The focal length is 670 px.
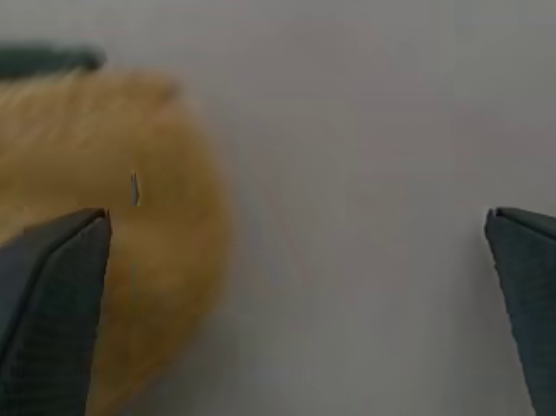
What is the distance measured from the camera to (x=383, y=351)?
0.10m

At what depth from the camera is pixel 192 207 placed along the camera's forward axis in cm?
10.7

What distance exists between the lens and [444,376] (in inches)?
3.90

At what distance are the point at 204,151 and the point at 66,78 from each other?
0.03 m

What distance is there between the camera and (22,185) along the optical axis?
0.10 metres

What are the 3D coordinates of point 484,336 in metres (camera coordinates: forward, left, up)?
(0.100, -0.030, -0.019)

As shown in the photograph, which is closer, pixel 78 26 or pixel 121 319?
pixel 121 319

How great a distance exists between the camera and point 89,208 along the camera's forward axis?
10.1 cm

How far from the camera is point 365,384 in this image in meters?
0.10

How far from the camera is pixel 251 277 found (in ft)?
0.35

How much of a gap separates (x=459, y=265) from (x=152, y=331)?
1.91 inches

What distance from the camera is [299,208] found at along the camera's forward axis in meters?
0.11

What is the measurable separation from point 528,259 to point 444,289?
1.4 cm

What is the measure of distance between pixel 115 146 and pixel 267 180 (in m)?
0.03

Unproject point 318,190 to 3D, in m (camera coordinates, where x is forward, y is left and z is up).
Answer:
(0.112, -0.007, 0.003)

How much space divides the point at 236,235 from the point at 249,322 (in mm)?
14

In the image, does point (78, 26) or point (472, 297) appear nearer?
point (472, 297)

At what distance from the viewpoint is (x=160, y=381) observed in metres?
0.10

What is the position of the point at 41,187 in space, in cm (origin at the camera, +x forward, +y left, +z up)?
(10.3, 3.8, 0.3)
